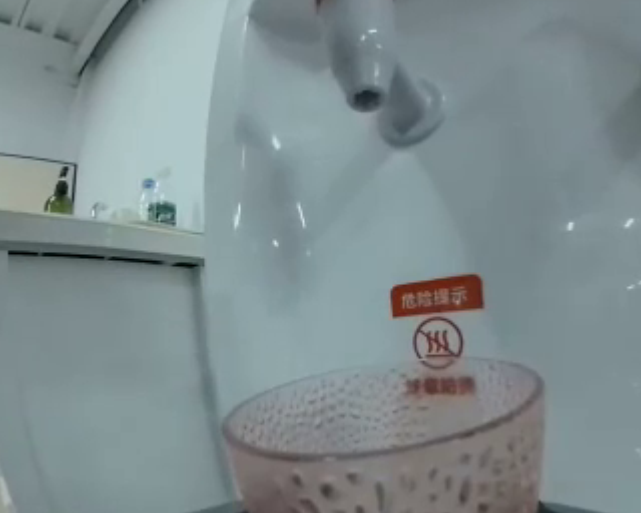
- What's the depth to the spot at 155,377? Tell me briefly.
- Its depth is about 54.3 cm.
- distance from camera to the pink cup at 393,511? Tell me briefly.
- Depth: 3.7 cm.
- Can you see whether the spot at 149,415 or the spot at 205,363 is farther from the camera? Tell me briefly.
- It's the spot at 205,363.
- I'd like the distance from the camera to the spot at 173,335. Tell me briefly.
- It's 59.5 cm away.
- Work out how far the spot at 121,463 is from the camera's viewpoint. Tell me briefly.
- The depth is 44.2 cm.
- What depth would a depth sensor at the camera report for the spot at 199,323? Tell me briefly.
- Approximately 64.4 cm.
